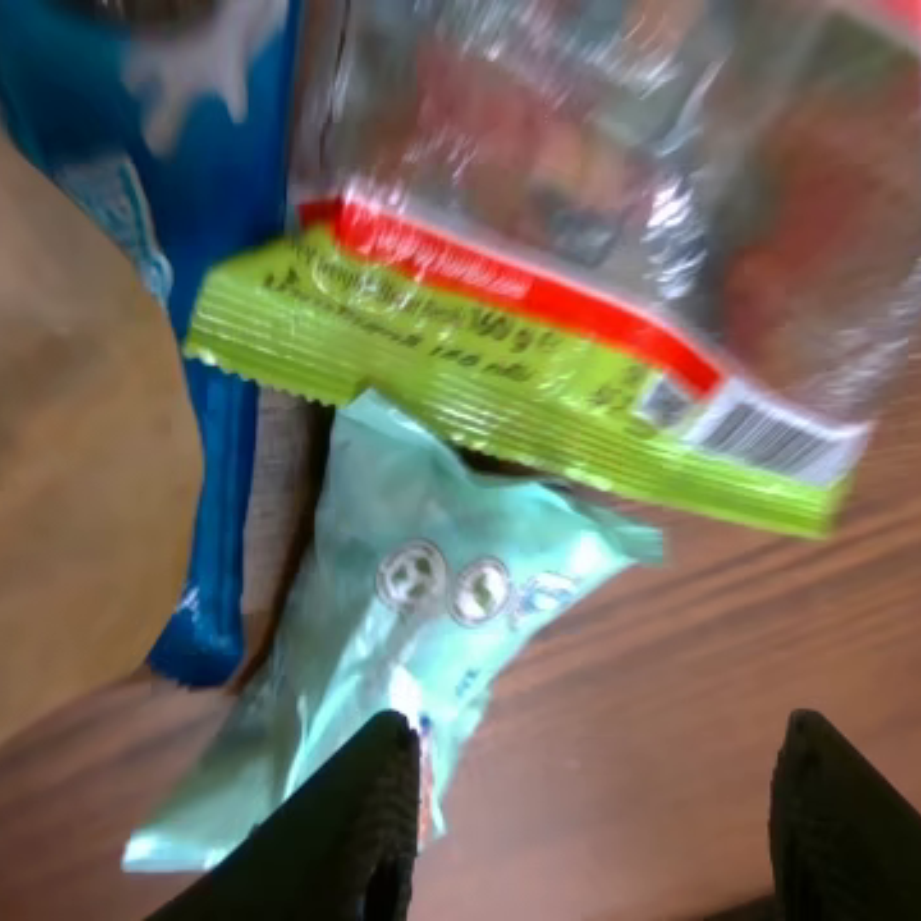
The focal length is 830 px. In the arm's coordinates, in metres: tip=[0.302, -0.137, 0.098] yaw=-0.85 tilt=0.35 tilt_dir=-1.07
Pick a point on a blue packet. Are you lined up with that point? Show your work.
Blue packet: at (134, 88)
Spot straight below the gripper: (449, 454)
Offset right in the picture ≈ -0.038 m
Offset up in the picture ≈ 0.065 m
Picture right, in the arm's axes = (cos(yaw), sin(yaw)) = (cos(-0.85), sin(-0.85)) = (0.660, -0.751)
Picture up, in the arm's axes = (-sin(yaw), cos(yaw)) = (0.751, 0.660)
Move = offset right · picture right + offset up · picture up = -0.038 · (0.660, -0.751) + 0.065 · (0.751, 0.660) = (0.024, 0.071) m
Target = tip + move = (0.302, -0.137) + (0.024, 0.071) = (0.326, -0.066) m
Length of the move = √(0.024² + 0.071²) = 0.075 m
Lined up (within 0.02 m)? 0.075 ≥ 0.02, so no
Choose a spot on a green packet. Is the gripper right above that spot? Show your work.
Green packet: at (459, 553)
Spot straight below the gripper: (449, 454)
Offset right in the picture ≈ -0.001 m
Offset up in the picture ≈ -0.019 m
Picture right, in the arm's axes = (cos(yaw), sin(yaw)) = (cos(-0.85), sin(-0.85)) = (0.660, -0.751)
Picture up, in the arm's axes = (-sin(yaw), cos(yaw)) = (0.751, 0.660)
Move = offset right · picture right + offset up · picture up = -0.001 · (0.660, -0.751) + (-0.019) · (0.751, 0.660) = (-0.015, -0.012) m
Target = tip + move = (0.302, -0.137) + (-0.015, -0.012) = (0.287, -0.149) m
Length of the move = √((-0.015)² + (-0.012)²) = 0.019 m
Lined up (within 0.02 m)? 0.019 < 0.02, so yes
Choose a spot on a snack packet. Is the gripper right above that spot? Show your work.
Snack packet: at (628, 190)
Spot straight below the gripper: (449, 454)
Offset right in the picture ≈ 0.033 m
Offset up in the picture ≈ 0.047 m
Picture right, in the arm's axes = (cos(yaw), sin(yaw)) = (cos(-0.85), sin(-0.85)) = (0.660, -0.751)
Picture up, in the arm's axes = (-sin(yaw), cos(yaw)) = (0.751, 0.660)
Move = offset right · picture right + offset up · picture up = 0.033 · (0.660, -0.751) + 0.047 · (0.751, 0.660) = (0.057, 0.006) m
Target = tip + move = (0.302, -0.137) + (0.057, 0.006) = (0.359, -0.131) m
Length of the move = √(0.057² + 0.006²) = 0.057 m
Lined up (within 0.02 m)? 0.057 ≥ 0.02, so no
